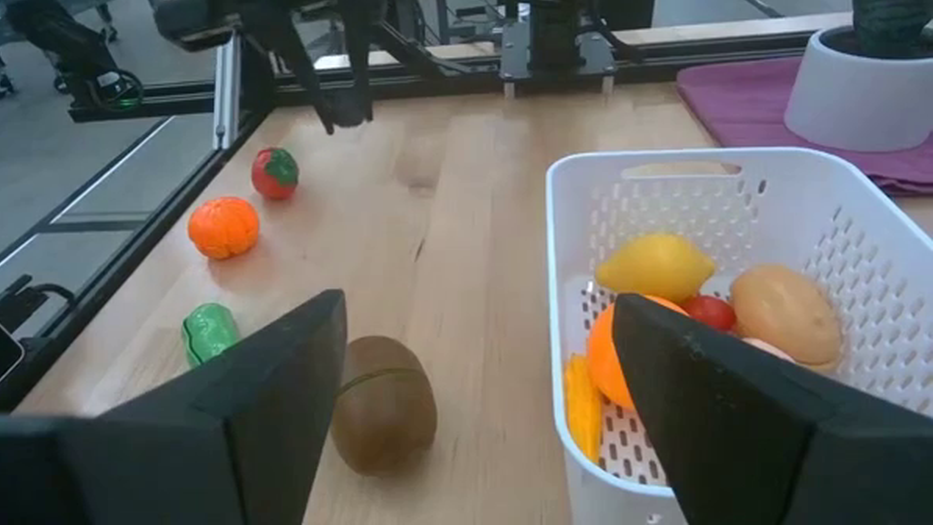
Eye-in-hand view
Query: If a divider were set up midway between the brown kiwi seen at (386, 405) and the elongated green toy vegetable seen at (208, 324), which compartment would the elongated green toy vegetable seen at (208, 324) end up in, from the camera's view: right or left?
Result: left
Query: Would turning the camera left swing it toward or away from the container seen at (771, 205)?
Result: away from
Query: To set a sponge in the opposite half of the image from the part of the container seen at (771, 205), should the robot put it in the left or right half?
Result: left
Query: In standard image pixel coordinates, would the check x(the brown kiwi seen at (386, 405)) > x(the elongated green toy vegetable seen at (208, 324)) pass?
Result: yes
